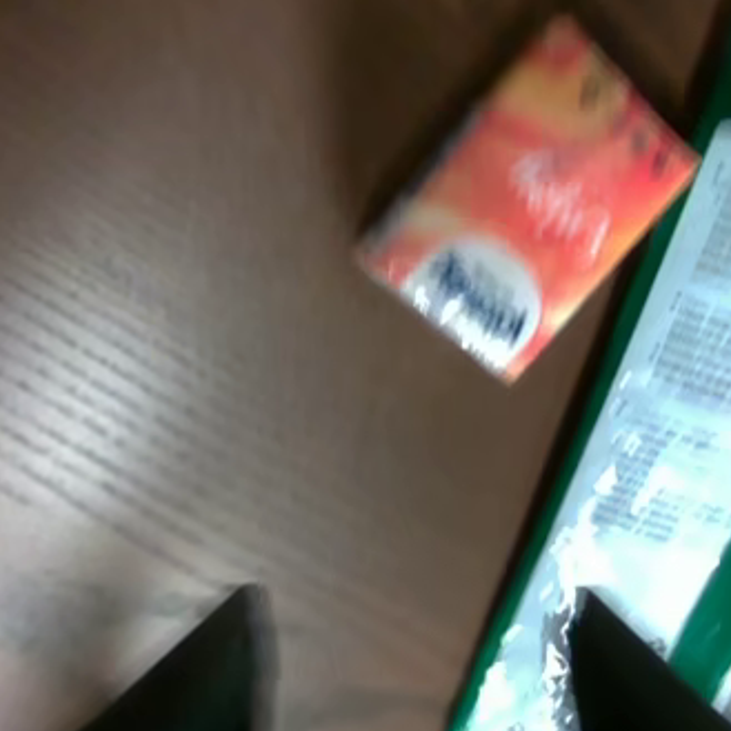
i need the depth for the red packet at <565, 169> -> 17.8 centimeters
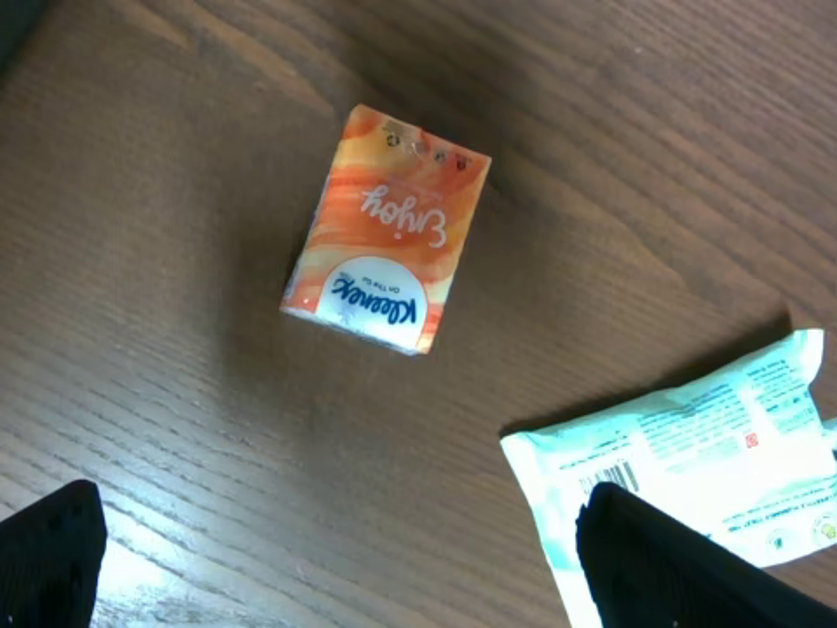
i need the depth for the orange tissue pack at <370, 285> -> 19.0 centimeters
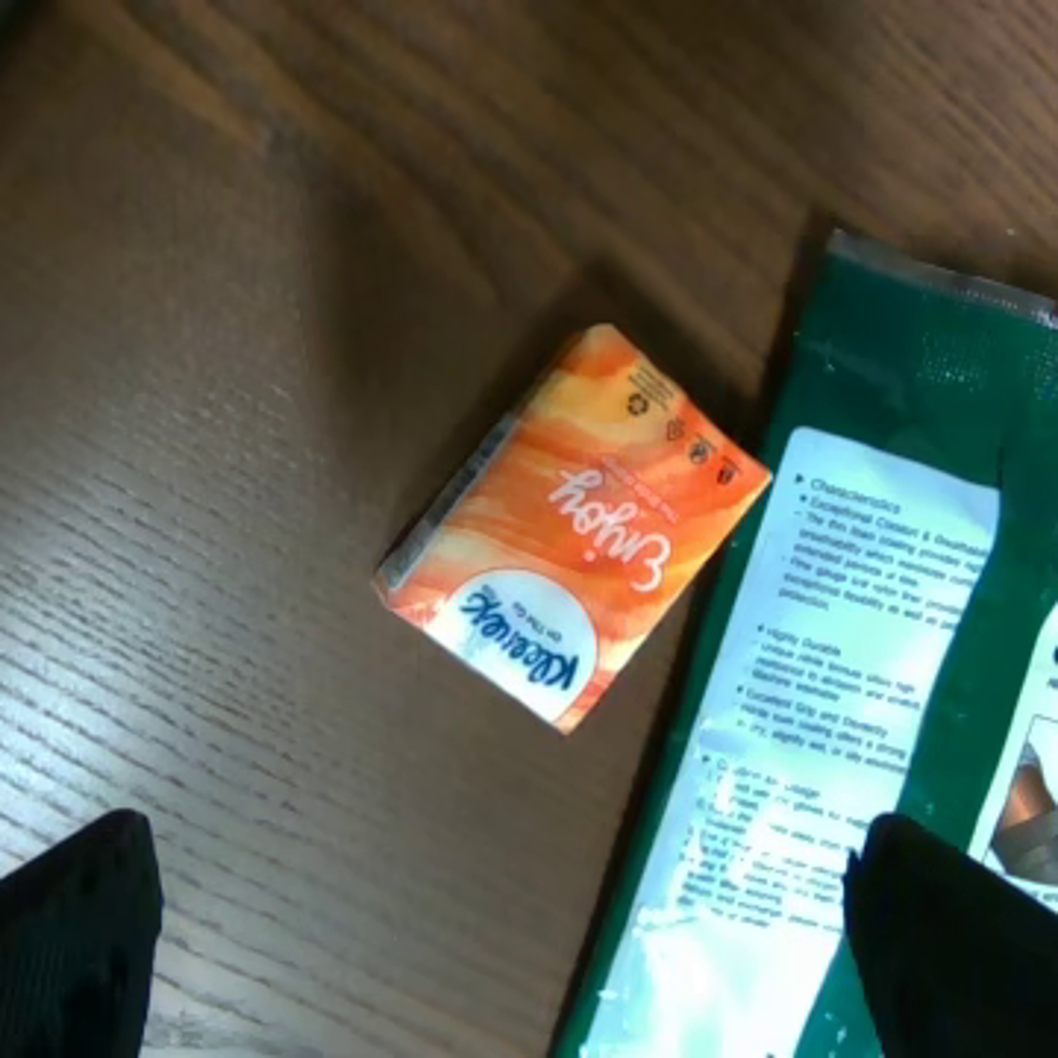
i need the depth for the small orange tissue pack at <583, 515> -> 20.2 centimeters
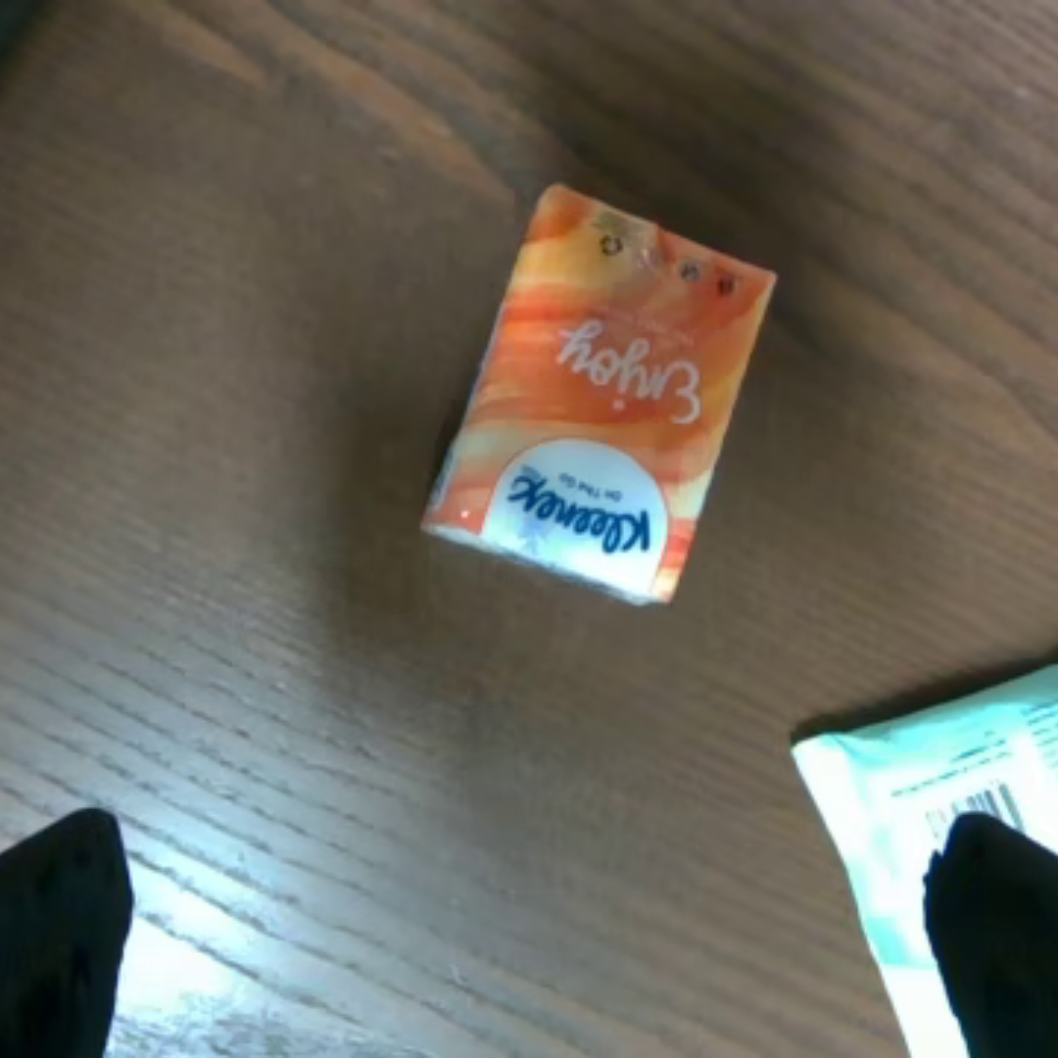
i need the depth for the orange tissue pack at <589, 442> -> 19.2 centimeters
